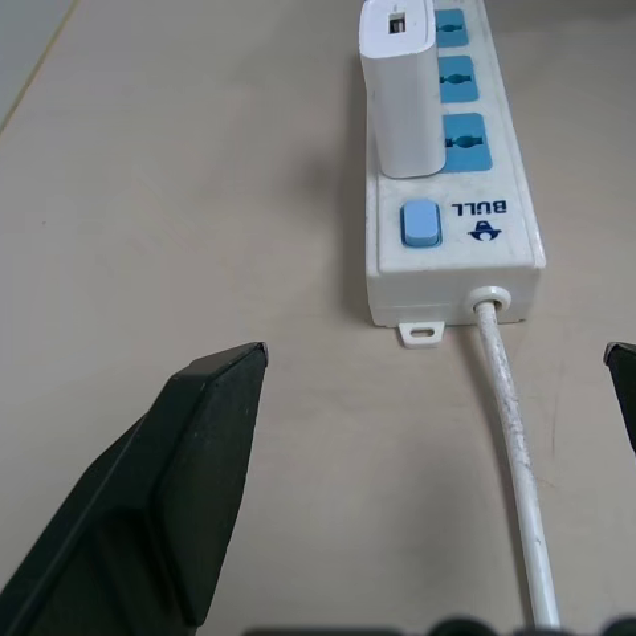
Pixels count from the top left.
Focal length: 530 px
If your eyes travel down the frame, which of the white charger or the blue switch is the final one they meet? the blue switch
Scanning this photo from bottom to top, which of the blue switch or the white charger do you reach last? the white charger
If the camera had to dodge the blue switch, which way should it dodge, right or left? left
